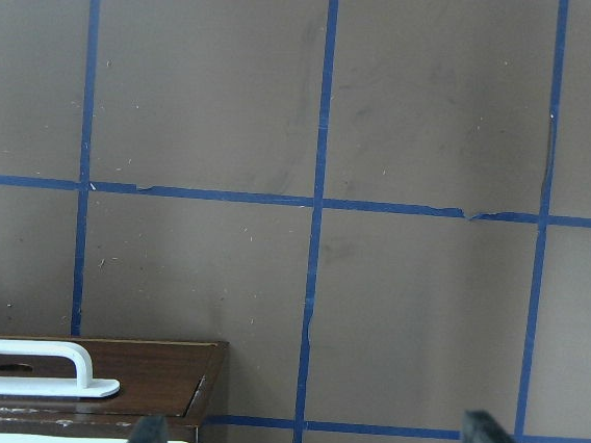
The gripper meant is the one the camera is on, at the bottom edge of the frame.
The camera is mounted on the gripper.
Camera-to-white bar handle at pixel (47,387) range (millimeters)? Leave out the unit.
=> 381
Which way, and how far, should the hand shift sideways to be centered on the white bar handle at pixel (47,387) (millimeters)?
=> left: 193
